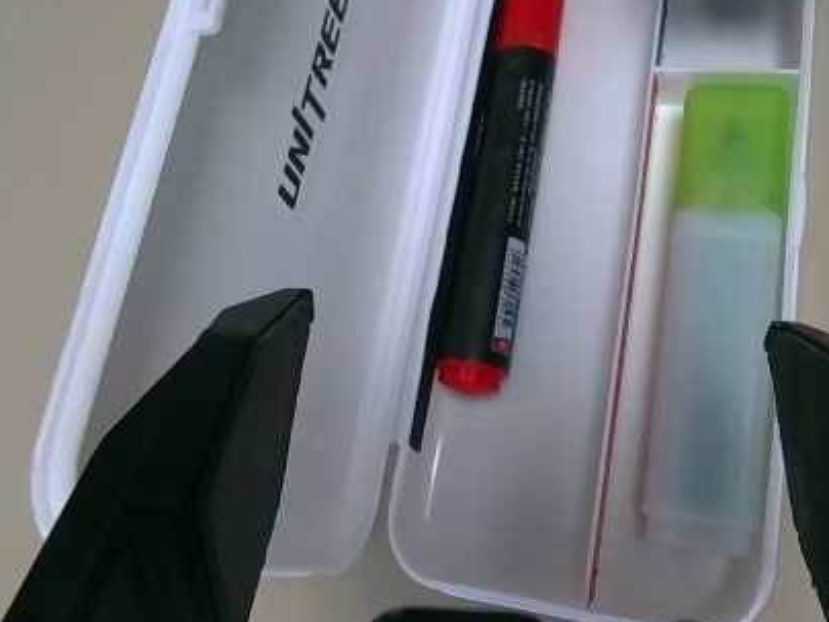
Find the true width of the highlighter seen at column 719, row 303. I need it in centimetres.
Around 2.7cm, I'd say.

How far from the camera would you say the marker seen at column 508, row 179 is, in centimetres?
20.8cm or so.

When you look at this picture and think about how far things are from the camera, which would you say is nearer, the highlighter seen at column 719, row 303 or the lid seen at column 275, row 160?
The lid, I think.

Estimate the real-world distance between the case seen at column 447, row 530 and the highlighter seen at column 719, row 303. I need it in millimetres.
approx 85mm

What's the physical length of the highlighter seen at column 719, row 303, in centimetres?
around 11.9cm

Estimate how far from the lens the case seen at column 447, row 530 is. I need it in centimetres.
The camera is 19.5cm from the case seen at column 447, row 530.

